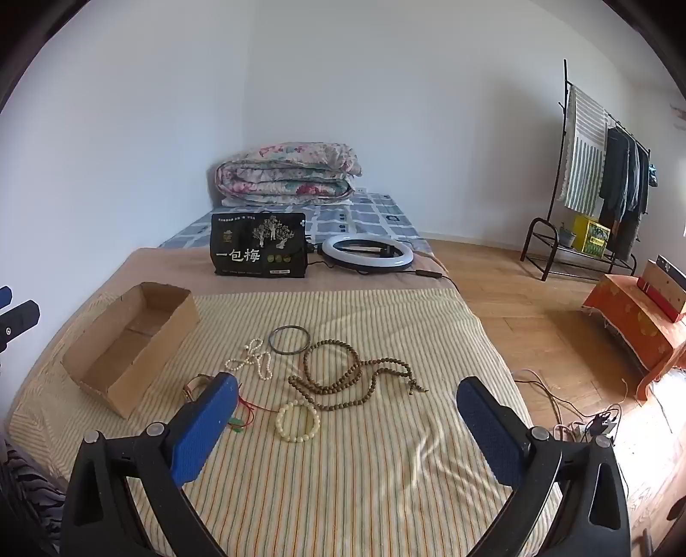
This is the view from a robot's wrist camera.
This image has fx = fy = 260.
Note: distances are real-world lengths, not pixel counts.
distance between pixel (335, 342) and pixel (332, 278) = 9.0 in
farther of pixel (206, 267) and pixel (404, 316) = pixel (206, 267)
pixel (371, 364) distance from lens = 15.6 in
closest to lens, pixel (335, 342) or pixel (445, 234) = pixel (335, 342)
depth to pixel (332, 278) = 24.5 in
pixel (206, 267) distance from pixel (371, 364) = 20.3 in
lens-to-pixel (500, 452) distance = 2.5 in
